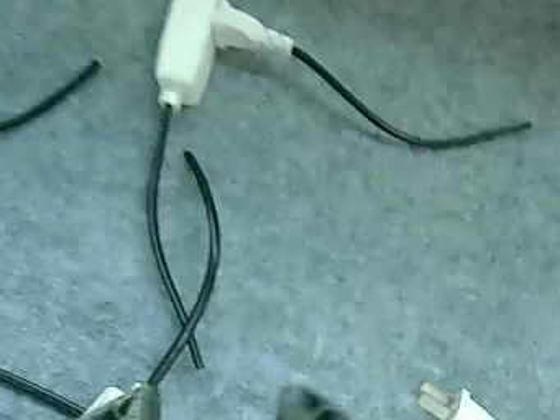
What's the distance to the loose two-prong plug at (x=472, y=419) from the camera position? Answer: 12.2 in
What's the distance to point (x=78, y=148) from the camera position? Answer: 14.2 in
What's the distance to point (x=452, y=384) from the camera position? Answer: 12.9 in
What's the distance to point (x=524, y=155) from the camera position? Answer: 14.4 in
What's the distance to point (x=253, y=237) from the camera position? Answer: 13.7 in
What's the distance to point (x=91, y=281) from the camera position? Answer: 13.3 in
